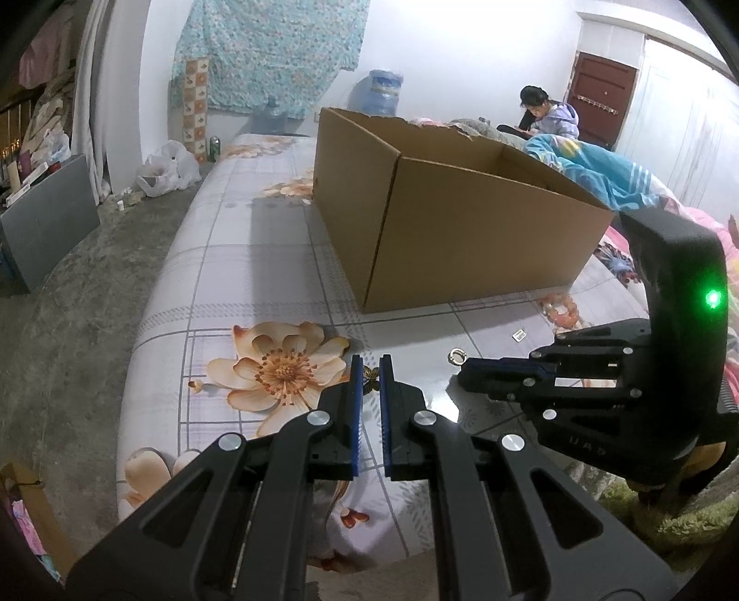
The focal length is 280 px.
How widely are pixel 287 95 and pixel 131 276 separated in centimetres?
164.4

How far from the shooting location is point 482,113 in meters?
2.018

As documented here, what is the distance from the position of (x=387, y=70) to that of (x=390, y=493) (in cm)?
233.8

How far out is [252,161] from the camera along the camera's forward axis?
0.410m

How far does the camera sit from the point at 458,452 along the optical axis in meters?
0.063

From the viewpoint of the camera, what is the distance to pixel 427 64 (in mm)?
1641

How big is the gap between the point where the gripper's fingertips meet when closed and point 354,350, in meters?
0.049

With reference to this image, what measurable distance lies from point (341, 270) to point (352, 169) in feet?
0.275

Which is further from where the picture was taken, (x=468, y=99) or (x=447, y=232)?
(x=468, y=99)

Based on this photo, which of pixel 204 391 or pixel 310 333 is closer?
pixel 204 391

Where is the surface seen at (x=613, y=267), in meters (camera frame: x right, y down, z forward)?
(0.413, -0.046, 0.354)

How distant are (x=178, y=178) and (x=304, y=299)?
163.9 cm

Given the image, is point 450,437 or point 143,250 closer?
point 450,437

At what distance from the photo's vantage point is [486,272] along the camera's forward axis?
21.5 centimetres

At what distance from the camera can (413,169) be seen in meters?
0.133

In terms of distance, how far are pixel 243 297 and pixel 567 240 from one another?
28.9 centimetres

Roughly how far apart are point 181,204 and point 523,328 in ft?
5.003

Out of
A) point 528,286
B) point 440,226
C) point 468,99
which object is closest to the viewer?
point 440,226

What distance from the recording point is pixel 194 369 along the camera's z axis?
13.7 cm

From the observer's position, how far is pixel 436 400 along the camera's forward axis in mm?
160

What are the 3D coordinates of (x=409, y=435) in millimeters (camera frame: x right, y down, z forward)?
(11, 41, 75)

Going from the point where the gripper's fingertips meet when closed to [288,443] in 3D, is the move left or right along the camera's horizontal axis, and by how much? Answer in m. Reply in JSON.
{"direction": "left", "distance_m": 0.022}

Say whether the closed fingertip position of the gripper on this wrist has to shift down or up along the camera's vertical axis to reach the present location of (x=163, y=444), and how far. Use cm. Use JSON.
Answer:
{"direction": "down", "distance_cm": 4.2}

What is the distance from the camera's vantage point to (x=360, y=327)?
0.193 m

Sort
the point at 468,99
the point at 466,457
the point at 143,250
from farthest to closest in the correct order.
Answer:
the point at 468,99
the point at 143,250
the point at 466,457

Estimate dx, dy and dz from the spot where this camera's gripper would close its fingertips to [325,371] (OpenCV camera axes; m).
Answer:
(-0.027, 0.011, 0.032)

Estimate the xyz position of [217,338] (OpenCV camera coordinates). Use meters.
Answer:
(-0.097, 0.027, 0.158)
